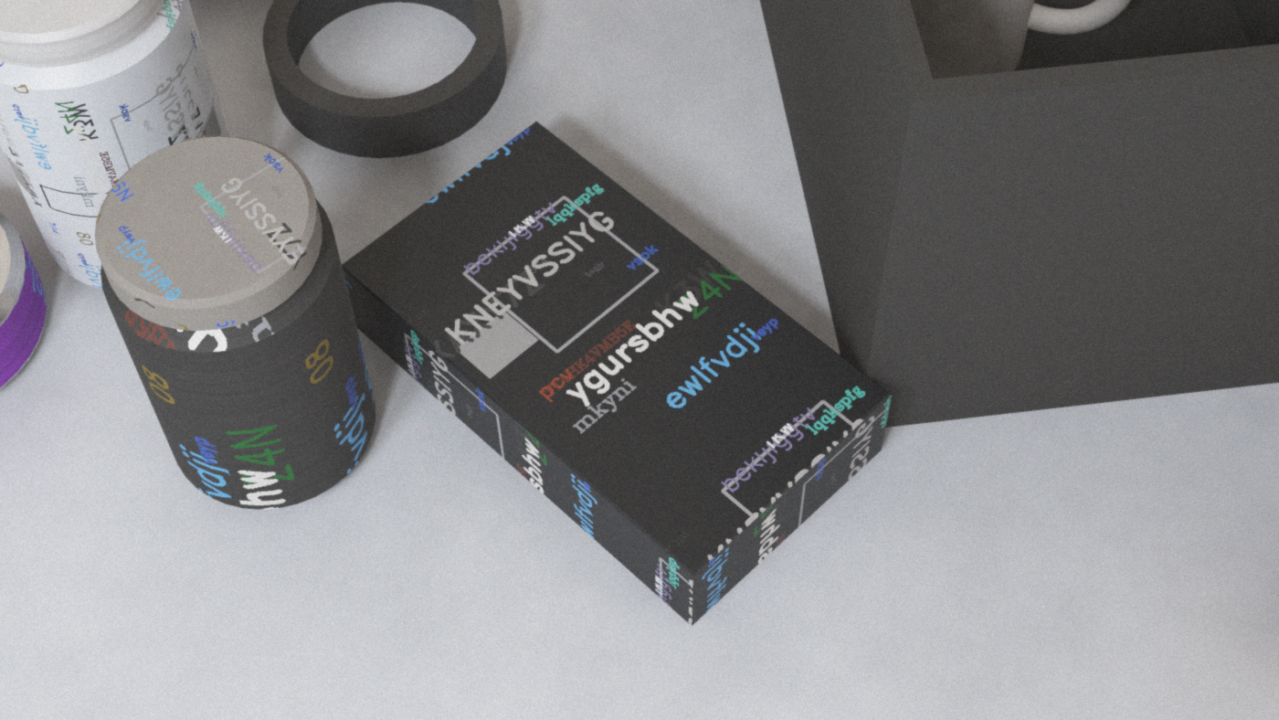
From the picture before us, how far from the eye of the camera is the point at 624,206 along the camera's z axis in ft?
2.134

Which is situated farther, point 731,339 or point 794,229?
point 794,229

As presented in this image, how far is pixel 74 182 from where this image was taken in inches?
24.36

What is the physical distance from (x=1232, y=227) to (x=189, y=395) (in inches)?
12.93

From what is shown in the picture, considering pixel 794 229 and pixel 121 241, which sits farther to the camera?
pixel 794 229

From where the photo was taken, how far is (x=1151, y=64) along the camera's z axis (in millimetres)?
506

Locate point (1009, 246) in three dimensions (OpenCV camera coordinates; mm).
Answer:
(114, -35, 560)

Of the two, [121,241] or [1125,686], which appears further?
[1125,686]

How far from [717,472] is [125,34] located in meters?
0.236

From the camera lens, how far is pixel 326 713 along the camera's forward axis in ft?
1.911

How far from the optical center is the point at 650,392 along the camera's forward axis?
1.987ft

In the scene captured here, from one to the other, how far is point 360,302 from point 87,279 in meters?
0.107

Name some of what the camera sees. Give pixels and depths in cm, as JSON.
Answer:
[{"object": "box", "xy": [618, 366], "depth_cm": 61.2}]

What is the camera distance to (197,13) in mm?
759

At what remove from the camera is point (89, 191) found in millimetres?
623

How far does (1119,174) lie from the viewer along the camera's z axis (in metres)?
0.537

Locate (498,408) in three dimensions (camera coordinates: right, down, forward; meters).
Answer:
(-0.047, 0.016, 0.606)

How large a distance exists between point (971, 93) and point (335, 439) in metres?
0.241
